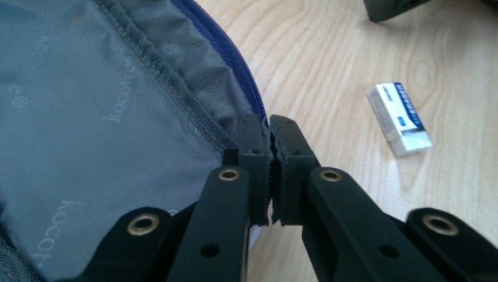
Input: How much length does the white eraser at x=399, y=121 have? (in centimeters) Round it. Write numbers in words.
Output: four centimetres
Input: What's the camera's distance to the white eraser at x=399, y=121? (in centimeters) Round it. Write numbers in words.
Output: fourteen centimetres
